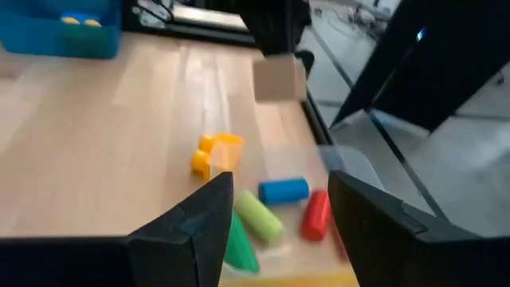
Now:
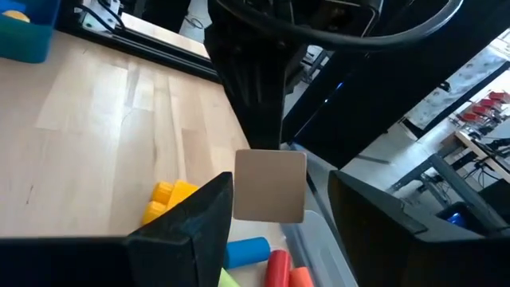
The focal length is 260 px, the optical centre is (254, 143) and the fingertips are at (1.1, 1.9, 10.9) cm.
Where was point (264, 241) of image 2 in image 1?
[304, 182]
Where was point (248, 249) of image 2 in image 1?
[285, 188]
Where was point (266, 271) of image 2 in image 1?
[306, 210]
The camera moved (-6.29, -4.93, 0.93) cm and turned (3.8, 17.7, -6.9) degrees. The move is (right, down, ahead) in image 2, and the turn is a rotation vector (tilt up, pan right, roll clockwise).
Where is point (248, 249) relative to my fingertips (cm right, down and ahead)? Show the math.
In image 1: (285, 188)
Lens distortion: small
With the camera's turn undone = (285, 188) rotated by (-3.8, -17.7, 6.9) degrees = (197, 205)
Parallax in x = 197 − 248 = -51 px
Pixels from centre = 197 − 254 = -57 px
Depth = (focal length × move right − pixels from centre × move ahead) / parallax = (260 × (-6.29) − (-57) × 0.93) / (-51) = (-1635.4 − (-53.01)) / (-51) = -1582.39 / (-51) = 31.0 cm
Right of the camera = (x − centre x) × depth / focal length = (248 − 254) × 31.0 / 260 = -0.7 cm
Down from the camera = (y − centre y) × depth / focal length = (249 − 143) × 31.0 / 260 = 12.6 cm
From the fingertips = (right, down, depth) − fingertips = (-0.7, 12.6, 31.0) − (1.1, 1.9, 10.9) = (-1.8, 10.7, 20.1) cm
Between the fingers? no
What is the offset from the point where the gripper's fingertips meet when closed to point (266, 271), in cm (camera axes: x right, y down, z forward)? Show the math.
In image 1: (306, 210)
Lens distortion: small
With the camera's turn undone = (306, 210) rotated by (-3.8, -17.7, 6.9) degrees = (216, 229)
Parallax in x = 216 − 266 = -50 px
Pixels from centre = 216 − 254 = -38 px
Depth = (focal length × move right − pixels from centre × move ahead) / parallax = (260 × (-6.29) − (-38) × 0.93) / (-50) = (-1635.4 − (-35.34)) / (-50) = -1600.06 / (-50) = 32.0 cm
Right of the camera = (x − centre x) × depth / focal length = (266 − 254) × 32.0 / 260 = 1.5 cm
Down from the camera = (y − centre y) × depth / focal length = (271 − 143) × 32.0 / 260 = 15.8 cm
From the fingertips = (right, down, depth) − fingertips = (1.5, 15.8, 32.0) − (1.1, 1.9, 10.9) = (0.4, 13.9, 21.1) cm
Between the fingers? no
